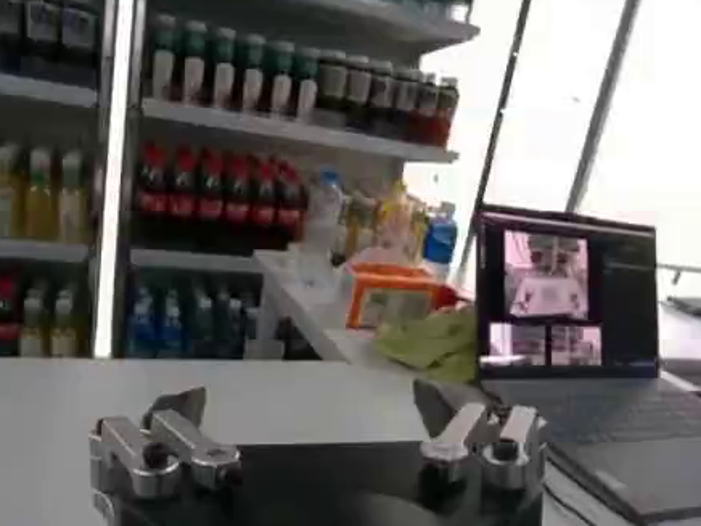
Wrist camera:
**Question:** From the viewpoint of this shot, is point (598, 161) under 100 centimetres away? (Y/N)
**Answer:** N.

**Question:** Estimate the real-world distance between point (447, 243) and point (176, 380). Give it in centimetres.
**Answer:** About 61.9 centimetres apart.

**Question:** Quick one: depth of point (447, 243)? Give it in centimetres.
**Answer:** Somewhere near 103.8 centimetres.

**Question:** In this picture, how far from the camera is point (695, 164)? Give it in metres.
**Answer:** Its depth is about 2.789 metres.

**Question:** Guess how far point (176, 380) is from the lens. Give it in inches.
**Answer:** That's 22.7 inches.

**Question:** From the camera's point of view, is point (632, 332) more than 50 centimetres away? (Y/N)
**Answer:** Y.

